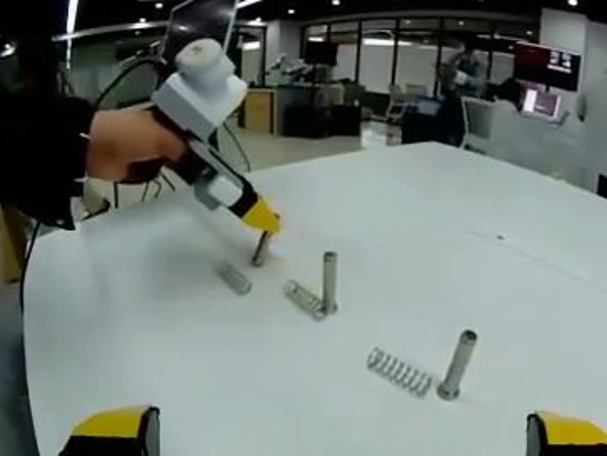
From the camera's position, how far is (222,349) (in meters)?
0.27

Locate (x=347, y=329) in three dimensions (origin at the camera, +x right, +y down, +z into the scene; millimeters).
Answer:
(38, 88, 295)

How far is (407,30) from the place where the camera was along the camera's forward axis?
5334mm

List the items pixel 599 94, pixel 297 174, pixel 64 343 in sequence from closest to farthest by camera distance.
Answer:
pixel 64 343 < pixel 297 174 < pixel 599 94

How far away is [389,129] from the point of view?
4.95 m

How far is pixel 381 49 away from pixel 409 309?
6385 mm

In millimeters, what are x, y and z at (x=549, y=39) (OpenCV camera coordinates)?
(3750, -3147, 4015)

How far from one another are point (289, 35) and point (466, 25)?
314.4 cm

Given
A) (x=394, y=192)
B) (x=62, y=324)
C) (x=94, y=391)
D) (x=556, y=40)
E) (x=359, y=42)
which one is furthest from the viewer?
(x=359, y=42)

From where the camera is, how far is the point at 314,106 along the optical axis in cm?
487.5

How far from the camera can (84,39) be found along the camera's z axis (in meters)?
4.57

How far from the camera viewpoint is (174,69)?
277 millimetres

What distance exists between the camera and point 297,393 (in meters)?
0.23

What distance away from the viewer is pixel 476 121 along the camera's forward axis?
243.0 cm

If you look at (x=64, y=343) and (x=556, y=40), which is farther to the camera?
(x=556, y=40)

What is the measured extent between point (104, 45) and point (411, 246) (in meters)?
6.54

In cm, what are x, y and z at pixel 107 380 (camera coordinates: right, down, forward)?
(-16.1, 11.6, 23.3)

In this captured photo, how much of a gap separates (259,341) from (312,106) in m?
4.96

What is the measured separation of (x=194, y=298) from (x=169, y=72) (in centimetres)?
21.6

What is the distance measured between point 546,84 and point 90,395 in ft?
11.60

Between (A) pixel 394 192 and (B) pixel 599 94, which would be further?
(B) pixel 599 94

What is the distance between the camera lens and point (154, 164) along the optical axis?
302mm

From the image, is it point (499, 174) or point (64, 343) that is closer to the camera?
point (64, 343)
